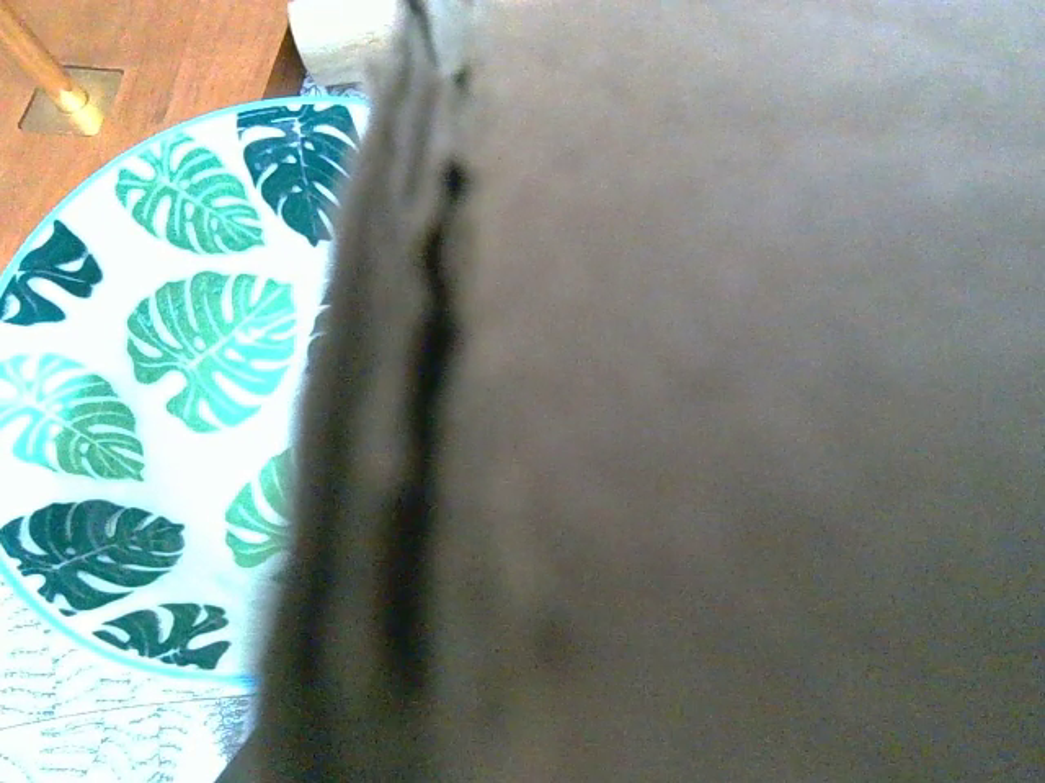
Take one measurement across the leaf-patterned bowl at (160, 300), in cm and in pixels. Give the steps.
Actual span ≈ 11.7 cm
Edges: (96, 649), (199, 117)
Span in pixels = √((199 - 96)² + (649 - 117)²) = 542 px
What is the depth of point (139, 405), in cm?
15.2
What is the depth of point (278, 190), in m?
0.163
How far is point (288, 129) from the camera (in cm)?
15.2
